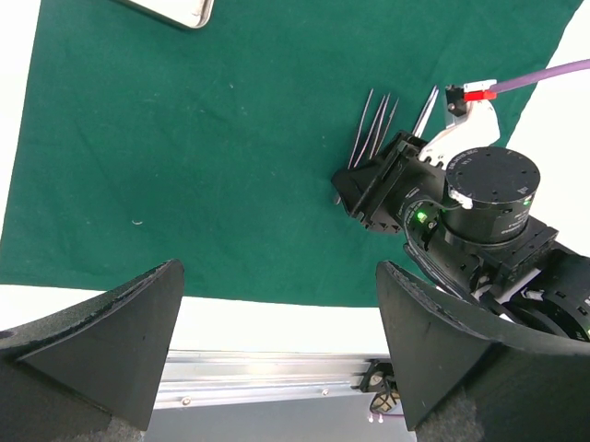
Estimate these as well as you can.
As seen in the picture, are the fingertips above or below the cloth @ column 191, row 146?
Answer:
below
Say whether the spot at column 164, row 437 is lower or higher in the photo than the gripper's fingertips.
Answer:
lower
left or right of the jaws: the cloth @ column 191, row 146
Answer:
left
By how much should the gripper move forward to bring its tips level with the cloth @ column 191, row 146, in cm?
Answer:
19.2
